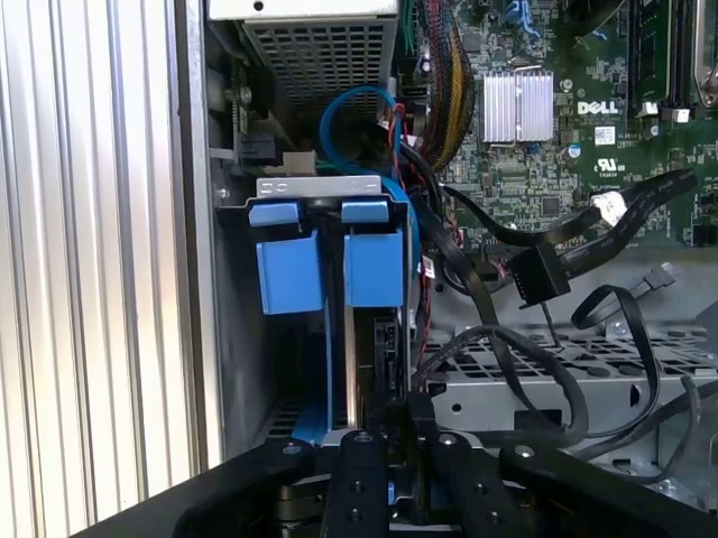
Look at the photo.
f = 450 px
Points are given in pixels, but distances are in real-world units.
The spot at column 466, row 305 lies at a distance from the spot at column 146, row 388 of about 240 millimetres.
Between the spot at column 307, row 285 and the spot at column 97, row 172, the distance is 239 millimetres.
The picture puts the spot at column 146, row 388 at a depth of 325 millimetres.
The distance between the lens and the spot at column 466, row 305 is 306 millimetres.
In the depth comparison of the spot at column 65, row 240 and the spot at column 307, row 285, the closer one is the spot at column 307, row 285.
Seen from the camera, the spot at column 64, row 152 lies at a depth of 311 millimetres.
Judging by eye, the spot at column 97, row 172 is 312 millimetres from the camera.
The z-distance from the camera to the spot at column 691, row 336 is 294 millimetres.
